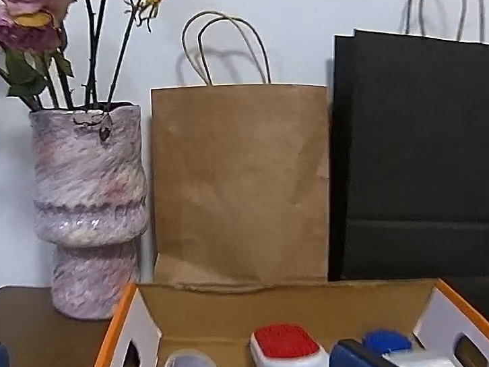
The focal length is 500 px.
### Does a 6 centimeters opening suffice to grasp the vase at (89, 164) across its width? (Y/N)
N

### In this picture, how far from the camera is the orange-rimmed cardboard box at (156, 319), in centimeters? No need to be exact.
52 centimeters

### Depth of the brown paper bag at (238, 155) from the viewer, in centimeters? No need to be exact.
56 centimeters

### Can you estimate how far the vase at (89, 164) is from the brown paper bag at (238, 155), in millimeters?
168 millimeters

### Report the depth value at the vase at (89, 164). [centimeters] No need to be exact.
52 centimeters

